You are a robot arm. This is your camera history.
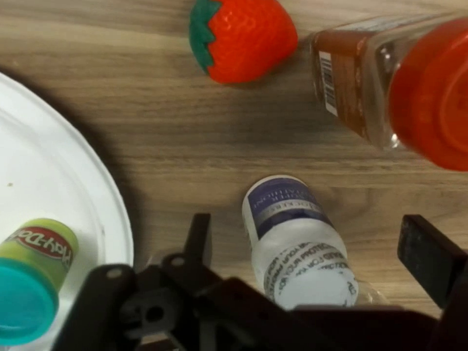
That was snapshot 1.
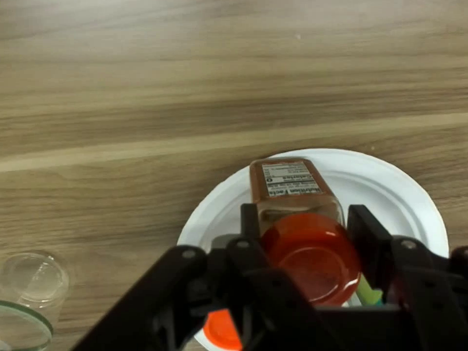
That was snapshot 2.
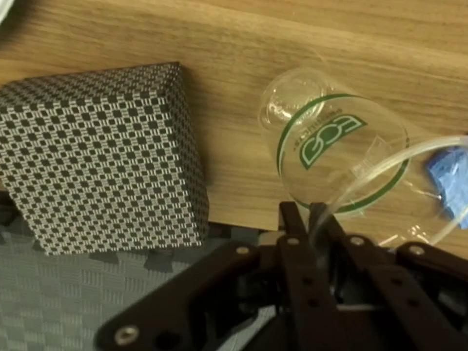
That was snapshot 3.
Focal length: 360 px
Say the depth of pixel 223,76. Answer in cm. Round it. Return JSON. {"result_cm": 24}
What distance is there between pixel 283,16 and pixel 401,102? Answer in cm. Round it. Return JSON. {"result_cm": 10}
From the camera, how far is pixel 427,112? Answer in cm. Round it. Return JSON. {"result_cm": 25}
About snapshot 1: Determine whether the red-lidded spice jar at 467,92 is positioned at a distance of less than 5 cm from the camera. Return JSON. {"result": false}
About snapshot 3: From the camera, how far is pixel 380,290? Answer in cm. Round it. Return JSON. {"result_cm": 9}
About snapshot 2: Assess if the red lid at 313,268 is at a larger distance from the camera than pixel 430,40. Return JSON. {"result": false}
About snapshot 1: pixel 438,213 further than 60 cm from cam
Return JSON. {"result": false}
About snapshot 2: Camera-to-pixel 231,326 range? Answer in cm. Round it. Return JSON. {"result_cm": 25}
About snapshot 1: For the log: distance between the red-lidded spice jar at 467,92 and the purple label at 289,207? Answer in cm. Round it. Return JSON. {"result_cm": 10}
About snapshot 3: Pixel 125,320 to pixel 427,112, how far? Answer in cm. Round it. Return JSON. {"result_cm": 24}
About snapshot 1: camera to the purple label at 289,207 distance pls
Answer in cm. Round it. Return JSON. {"result_cm": 18}
